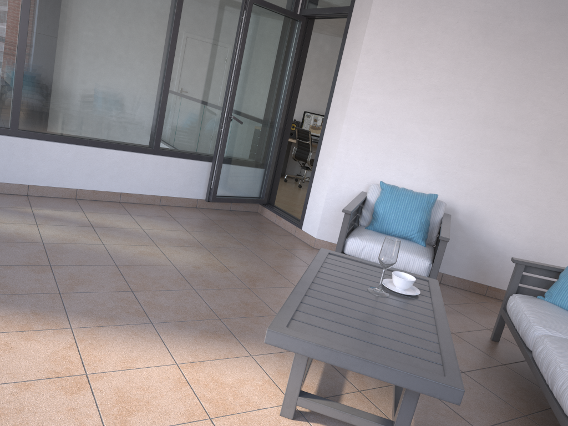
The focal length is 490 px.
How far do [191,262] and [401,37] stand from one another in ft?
8.45

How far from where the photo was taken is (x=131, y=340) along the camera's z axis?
7.91 feet

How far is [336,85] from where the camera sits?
15.0ft

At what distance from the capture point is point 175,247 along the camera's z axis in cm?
387

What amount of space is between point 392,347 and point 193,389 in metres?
0.88

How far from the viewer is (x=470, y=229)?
4337 millimetres

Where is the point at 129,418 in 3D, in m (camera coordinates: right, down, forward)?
(-0.59, 0.78, 1.87)

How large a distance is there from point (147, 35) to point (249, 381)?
11.3 ft

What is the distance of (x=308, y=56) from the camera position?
9146 mm

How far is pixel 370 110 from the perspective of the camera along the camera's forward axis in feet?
14.3

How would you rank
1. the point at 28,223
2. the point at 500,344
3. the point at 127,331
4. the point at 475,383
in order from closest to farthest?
the point at 127,331 < the point at 475,383 < the point at 500,344 < the point at 28,223

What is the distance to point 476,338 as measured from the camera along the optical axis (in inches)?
134

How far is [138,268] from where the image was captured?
3302 millimetres

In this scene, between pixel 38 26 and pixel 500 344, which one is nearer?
pixel 500 344

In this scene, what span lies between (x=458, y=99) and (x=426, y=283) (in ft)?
6.82

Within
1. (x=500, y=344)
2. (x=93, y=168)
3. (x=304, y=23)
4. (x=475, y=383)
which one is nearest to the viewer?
(x=475, y=383)

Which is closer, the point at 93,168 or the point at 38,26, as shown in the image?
the point at 38,26

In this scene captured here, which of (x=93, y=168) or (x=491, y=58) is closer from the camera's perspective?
(x=491, y=58)

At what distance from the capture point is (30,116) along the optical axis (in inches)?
166

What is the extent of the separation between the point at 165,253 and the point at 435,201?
219 cm

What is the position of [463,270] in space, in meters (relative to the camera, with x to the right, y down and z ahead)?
(1.61, 0.51, 4.41)

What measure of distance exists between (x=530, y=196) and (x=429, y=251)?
3.65 ft

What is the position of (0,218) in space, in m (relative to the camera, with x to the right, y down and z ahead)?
(-2.10, 0.04, 3.64)
